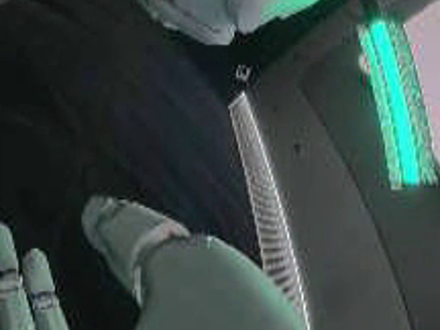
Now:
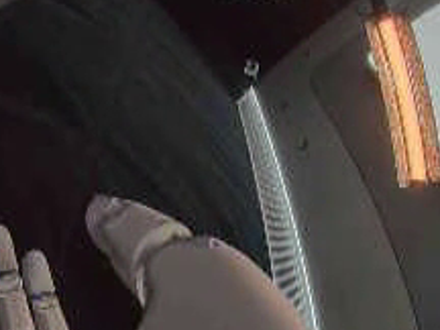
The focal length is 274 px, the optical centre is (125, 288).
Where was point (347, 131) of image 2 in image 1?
[338, 133]
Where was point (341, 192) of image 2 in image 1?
[333, 194]
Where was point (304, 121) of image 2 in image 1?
[295, 123]
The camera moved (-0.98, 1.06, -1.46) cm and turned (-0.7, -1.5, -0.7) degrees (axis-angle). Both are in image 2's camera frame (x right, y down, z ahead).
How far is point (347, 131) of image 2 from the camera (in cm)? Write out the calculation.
Same point in image 1: (338, 133)
Lens distortion: too large to triangulate
Depth ≈ 158.0 cm
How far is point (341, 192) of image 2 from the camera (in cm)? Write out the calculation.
Same point in image 1: (333, 194)
Lens distortion: too large to triangulate
Depth ≈ 157.7 cm
